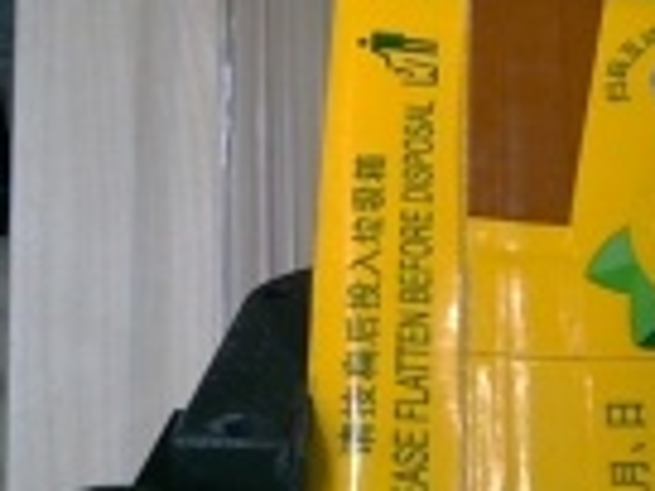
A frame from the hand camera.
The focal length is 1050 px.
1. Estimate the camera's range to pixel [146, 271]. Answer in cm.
about 31.5cm
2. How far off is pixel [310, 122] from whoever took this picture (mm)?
about 330mm
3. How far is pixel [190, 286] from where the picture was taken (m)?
about 0.313m
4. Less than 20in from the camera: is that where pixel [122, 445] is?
yes
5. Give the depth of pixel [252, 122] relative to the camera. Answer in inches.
about 13.0in
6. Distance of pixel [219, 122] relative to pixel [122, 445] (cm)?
about 10.2cm
